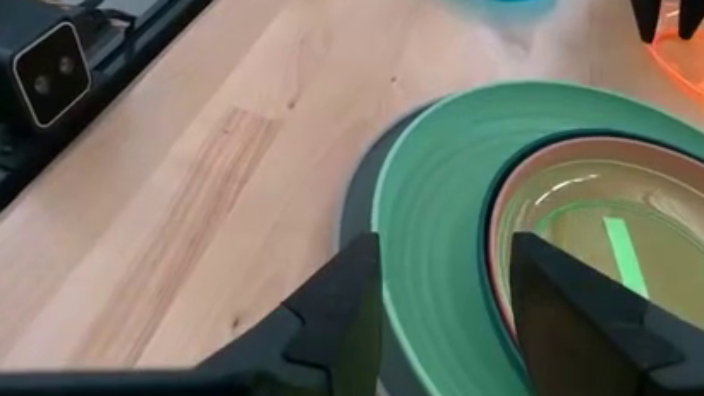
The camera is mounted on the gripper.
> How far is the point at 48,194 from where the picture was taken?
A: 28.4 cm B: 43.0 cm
A
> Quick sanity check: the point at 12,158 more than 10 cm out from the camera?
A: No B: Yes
B
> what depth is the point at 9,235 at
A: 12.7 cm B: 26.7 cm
B
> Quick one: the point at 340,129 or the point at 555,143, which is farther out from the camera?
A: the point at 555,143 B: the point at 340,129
B
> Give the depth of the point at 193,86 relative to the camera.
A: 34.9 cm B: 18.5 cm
A
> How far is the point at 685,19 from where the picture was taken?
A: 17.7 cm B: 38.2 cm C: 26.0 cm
B
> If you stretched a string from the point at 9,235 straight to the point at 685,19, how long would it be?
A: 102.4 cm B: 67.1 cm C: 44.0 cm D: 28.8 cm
C
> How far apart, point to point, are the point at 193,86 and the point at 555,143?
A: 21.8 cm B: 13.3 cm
A
